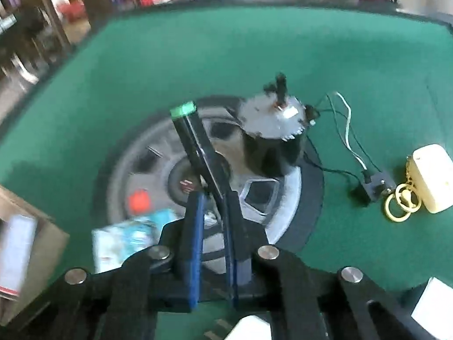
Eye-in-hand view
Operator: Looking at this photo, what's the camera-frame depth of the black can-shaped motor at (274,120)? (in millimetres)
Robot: 224 millimetres.
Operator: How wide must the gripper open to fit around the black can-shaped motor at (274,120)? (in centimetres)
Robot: 6.7 centimetres.
